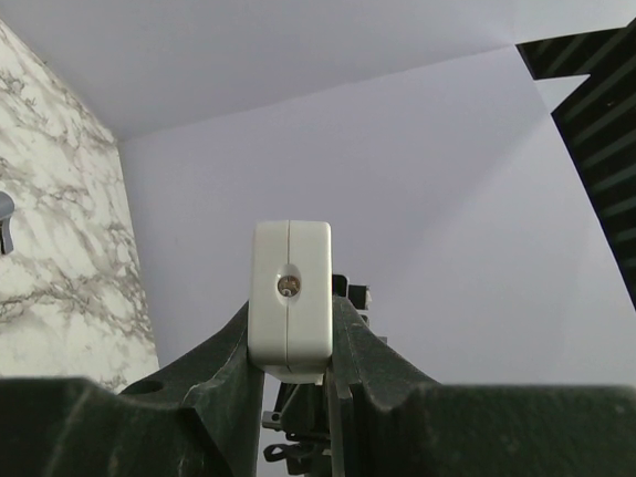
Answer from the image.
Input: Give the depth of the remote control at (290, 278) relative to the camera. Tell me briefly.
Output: About 10.0 cm from the camera.
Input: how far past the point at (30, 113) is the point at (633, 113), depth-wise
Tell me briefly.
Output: Just about 157.5 cm.
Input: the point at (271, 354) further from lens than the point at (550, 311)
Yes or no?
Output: no
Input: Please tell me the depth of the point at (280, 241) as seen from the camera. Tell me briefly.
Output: Estimated at 10.3 cm.
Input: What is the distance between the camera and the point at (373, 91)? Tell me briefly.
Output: I'd estimate 97.9 cm.
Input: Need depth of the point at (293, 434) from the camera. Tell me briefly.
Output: It's roughly 29.1 cm from the lens.
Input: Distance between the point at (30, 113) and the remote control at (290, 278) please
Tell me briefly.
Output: Close to 66.2 cm.
